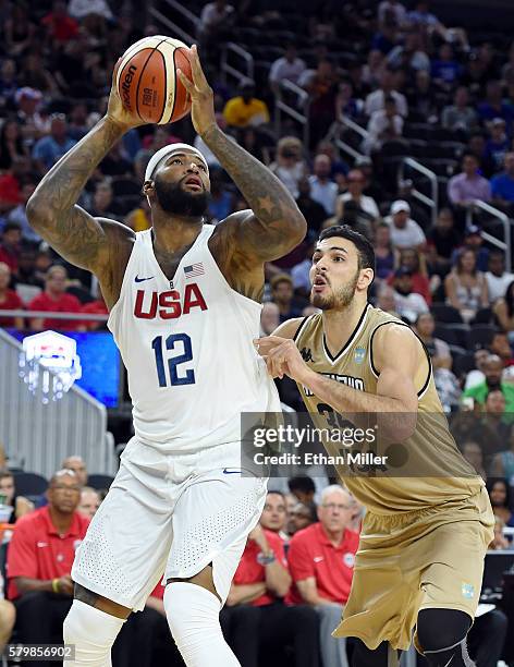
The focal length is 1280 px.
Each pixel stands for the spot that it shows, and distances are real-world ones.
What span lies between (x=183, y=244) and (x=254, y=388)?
658 millimetres

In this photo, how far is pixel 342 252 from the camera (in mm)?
5504

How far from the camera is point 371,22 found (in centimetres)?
2092

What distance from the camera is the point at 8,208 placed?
1360cm

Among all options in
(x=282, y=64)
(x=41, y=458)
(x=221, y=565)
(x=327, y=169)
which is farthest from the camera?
(x=282, y=64)

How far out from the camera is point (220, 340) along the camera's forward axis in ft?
16.5

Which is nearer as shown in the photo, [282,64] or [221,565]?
[221,565]

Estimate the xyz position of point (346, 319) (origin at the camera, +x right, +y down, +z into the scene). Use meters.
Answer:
(0.39, -0.06, 5.53)

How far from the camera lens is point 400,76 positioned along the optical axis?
19.2 m

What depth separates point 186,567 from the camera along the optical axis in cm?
468

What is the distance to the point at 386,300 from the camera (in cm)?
1248

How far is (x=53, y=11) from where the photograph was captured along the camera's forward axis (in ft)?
56.7

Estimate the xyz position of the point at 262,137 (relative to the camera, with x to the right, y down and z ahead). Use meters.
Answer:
(0.08, -2.48, 16.22)

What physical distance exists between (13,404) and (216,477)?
5.99 meters

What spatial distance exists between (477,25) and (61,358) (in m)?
15.0

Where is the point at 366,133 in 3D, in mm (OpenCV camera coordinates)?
(1523, -2781, 17781)

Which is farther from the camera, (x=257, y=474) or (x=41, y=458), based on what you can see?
(x=41, y=458)

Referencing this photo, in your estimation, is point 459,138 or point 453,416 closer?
point 453,416

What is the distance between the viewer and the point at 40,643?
771cm

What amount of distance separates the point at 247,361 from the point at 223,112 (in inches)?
478

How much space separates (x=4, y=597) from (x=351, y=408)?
3949 mm

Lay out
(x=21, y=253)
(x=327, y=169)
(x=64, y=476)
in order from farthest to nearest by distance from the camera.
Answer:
(x=327, y=169) → (x=21, y=253) → (x=64, y=476)

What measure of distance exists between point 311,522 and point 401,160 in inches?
342
